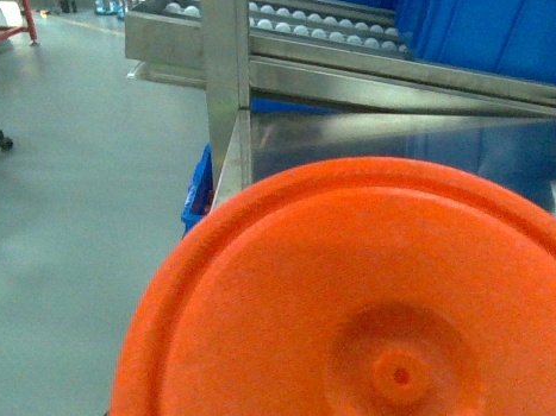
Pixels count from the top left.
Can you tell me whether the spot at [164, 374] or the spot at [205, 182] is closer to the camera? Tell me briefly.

the spot at [164, 374]

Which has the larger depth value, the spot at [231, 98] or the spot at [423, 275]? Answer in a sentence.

The more distant is the spot at [231, 98].

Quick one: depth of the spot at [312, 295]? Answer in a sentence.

It's about 81 millimeters away.

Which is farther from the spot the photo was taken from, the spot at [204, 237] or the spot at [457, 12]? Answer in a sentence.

The spot at [457, 12] is farther.

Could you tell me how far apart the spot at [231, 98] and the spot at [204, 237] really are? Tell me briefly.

~665 millimeters

